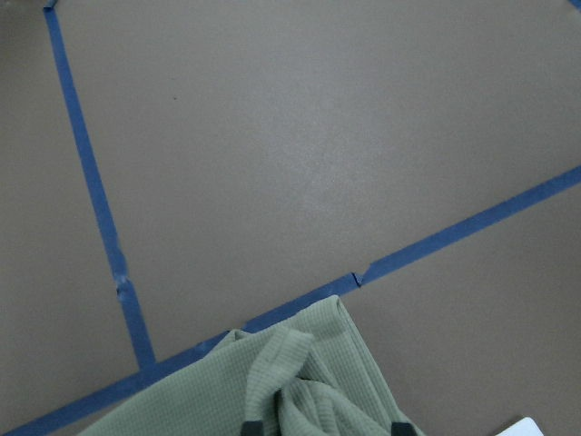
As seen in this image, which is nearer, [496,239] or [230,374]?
[230,374]

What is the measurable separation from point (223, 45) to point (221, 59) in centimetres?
1.5

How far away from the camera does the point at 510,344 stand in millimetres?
223

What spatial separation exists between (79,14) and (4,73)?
0.271 ft

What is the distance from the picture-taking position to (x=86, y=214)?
27.9cm

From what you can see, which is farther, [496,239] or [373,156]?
[373,156]

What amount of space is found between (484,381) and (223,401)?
13.3 cm

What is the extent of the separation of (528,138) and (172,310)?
0.835 ft

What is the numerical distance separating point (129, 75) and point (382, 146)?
208mm

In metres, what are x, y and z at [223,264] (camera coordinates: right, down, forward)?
(-0.041, 0.029, 0.255)

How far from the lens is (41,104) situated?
329 millimetres

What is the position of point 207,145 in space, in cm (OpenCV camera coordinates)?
(-6.0, -5.0, 29.8)

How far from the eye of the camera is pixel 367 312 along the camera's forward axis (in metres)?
0.24

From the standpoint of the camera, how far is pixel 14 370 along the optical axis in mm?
235

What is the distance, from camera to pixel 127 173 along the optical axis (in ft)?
0.96

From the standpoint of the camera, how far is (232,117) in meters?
0.31

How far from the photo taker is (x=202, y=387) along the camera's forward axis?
0.20 meters

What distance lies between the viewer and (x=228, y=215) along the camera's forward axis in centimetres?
27.1

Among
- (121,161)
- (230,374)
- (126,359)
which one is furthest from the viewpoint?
(121,161)

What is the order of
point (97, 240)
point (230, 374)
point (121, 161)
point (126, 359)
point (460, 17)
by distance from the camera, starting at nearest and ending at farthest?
point (230, 374)
point (126, 359)
point (97, 240)
point (121, 161)
point (460, 17)

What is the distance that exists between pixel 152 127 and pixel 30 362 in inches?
6.75

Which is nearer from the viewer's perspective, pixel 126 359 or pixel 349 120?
pixel 126 359

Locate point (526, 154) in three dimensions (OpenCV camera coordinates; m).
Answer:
(0.155, -0.041, 0.276)
